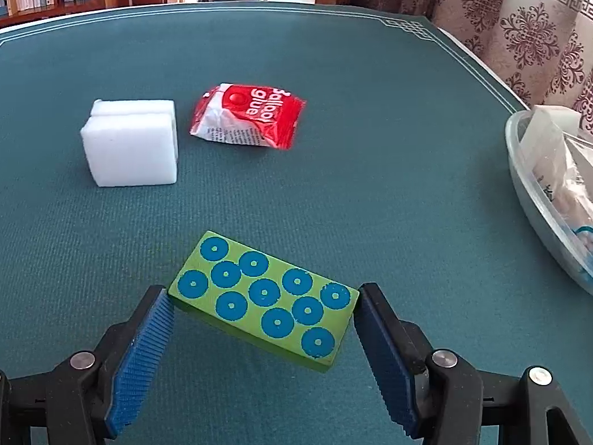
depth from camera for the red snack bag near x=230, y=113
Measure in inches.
8.4 inches
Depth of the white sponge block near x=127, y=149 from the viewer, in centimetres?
18.6 centimetres
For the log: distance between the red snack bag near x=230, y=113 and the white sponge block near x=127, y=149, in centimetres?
6.8 centimetres
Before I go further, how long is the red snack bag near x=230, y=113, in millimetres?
68 millimetres
